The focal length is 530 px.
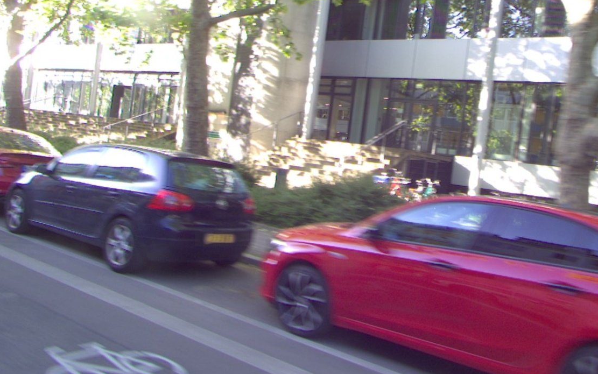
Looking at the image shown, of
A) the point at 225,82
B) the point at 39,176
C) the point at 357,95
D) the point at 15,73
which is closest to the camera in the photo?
the point at 39,176

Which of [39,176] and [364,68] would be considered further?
[364,68]

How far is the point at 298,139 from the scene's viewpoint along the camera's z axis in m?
21.7

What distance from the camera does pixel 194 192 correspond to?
6491 millimetres

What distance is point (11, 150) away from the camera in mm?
9633

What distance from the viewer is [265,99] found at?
22.1m

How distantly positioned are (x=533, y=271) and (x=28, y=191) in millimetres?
6860

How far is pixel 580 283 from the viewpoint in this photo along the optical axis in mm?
3458

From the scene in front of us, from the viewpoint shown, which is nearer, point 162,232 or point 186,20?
point 162,232

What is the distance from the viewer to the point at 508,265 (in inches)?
149

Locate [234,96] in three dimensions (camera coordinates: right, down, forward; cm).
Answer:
(-264, -370, 2311)

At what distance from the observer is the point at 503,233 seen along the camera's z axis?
401cm

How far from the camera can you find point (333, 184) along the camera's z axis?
1121cm

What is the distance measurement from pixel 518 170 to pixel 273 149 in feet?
32.4

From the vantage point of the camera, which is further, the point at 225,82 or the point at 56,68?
the point at 56,68

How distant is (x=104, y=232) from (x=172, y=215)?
955 mm

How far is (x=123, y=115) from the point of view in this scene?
3478cm

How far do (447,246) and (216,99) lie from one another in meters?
20.6

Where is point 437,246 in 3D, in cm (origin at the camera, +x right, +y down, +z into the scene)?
(112, 46, 420)

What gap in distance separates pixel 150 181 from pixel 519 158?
17.8 meters

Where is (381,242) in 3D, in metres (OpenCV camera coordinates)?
(0.71, 0.46, 4.51)

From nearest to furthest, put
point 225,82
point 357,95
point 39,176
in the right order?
point 39,176 < point 225,82 < point 357,95

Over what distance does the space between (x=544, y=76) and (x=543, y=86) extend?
2.03 meters
